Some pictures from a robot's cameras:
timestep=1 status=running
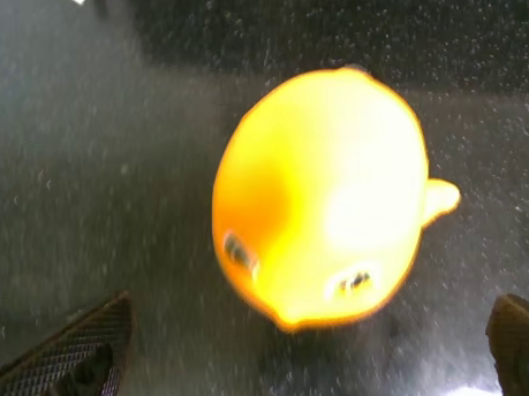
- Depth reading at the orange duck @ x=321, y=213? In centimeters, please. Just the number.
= 8.0
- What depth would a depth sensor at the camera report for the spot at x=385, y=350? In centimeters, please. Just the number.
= 19.4
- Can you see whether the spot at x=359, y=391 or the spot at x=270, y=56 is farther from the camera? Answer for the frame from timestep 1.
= spot at x=270, y=56
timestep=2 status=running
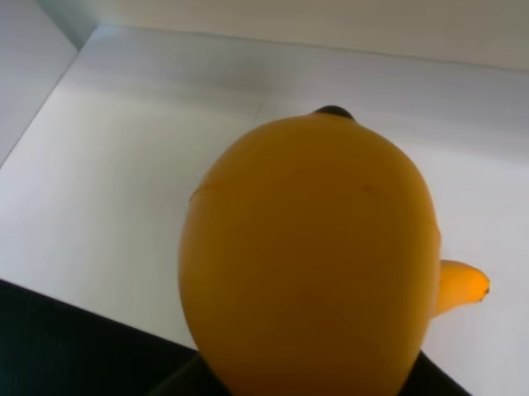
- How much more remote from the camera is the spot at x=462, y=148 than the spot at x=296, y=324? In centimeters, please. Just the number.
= 12.7
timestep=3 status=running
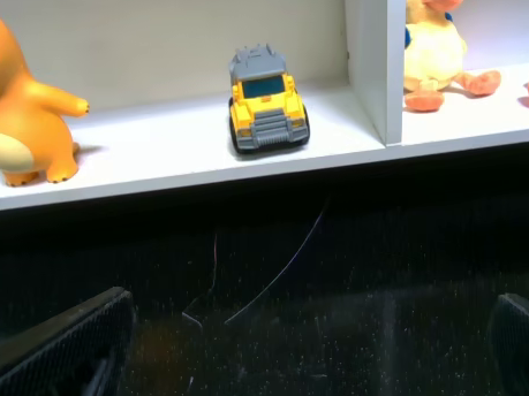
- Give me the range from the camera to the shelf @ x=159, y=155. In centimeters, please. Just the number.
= 34.0
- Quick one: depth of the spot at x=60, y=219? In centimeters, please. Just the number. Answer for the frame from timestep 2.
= 23.2
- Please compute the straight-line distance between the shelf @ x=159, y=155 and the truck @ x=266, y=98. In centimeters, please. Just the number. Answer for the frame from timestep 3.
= 11.5
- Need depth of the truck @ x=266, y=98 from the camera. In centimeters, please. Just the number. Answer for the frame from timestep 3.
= 28.9
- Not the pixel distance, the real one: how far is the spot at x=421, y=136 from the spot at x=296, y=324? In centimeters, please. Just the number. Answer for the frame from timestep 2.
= 16.8
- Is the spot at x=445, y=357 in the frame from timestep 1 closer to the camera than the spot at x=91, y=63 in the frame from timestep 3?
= Yes.
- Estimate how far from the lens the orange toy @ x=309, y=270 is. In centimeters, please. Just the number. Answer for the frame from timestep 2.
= 6.8
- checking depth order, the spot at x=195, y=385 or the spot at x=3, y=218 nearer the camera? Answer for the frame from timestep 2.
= spot at x=195, y=385
